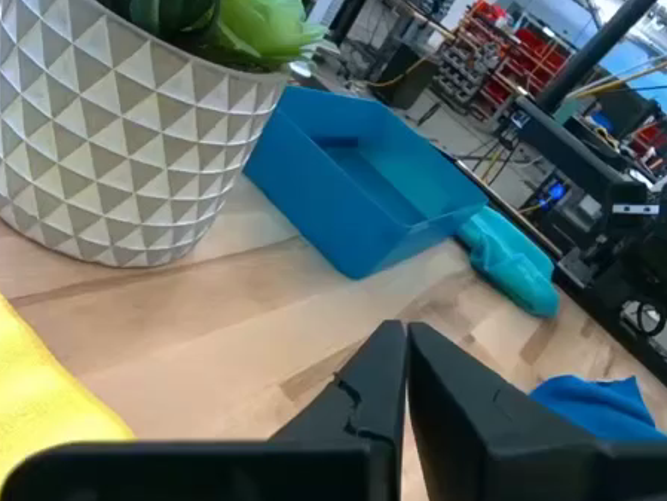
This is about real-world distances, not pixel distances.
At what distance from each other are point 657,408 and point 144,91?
731 mm

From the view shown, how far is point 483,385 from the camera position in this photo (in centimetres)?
7.1

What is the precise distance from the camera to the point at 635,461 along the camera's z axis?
0.03 metres

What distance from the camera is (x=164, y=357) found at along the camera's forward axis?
0.27 meters

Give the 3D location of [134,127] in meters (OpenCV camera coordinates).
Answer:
(-0.093, -0.058, 0.233)

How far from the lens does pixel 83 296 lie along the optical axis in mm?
274

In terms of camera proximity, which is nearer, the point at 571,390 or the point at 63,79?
the point at 63,79

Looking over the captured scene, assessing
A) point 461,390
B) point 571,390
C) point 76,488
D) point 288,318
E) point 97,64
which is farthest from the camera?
point 571,390

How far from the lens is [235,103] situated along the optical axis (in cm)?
24.6

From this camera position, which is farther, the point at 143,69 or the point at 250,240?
the point at 250,240

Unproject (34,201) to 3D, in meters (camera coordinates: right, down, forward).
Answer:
(-0.154, -0.025, 0.257)

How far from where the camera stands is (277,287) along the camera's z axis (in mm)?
373

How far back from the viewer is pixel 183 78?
0.22 m

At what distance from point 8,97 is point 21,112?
0.034ft

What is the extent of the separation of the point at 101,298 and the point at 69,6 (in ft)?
0.49

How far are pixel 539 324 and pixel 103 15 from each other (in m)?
0.57

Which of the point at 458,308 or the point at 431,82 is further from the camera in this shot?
the point at 431,82

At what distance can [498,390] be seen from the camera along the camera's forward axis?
0.07 meters

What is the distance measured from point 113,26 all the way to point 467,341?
397 mm

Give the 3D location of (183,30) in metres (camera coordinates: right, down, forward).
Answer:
(-0.068, -0.100, 0.224)

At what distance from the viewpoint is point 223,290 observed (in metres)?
0.34

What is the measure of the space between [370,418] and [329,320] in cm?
31.6

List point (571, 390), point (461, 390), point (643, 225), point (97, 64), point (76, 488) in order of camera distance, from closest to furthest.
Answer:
point (76, 488), point (461, 390), point (97, 64), point (571, 390), point (643, 225)
